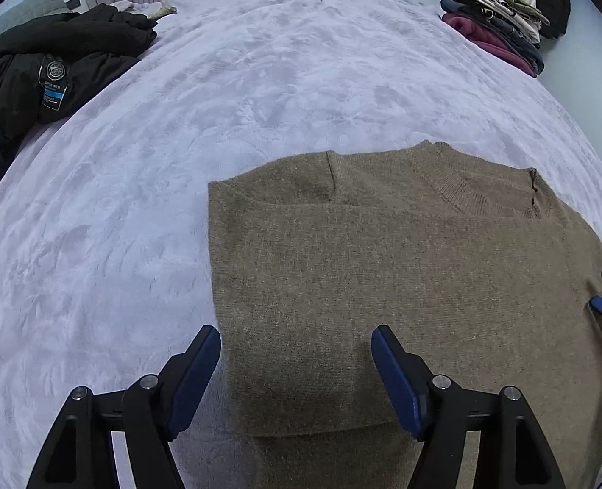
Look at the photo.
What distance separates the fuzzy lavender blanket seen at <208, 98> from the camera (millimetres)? About 227 millimetres from the camera.
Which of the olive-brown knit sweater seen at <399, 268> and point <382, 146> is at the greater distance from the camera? Point <382, 146> is further.
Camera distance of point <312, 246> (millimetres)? It's 161 millimetres away.
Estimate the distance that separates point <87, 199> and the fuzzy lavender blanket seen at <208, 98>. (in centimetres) Best guess: 15.4 centimetres.
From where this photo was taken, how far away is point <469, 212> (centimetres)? Approximately 17.8 centimetres.
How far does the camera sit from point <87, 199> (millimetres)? Depth: 180 millimetres.
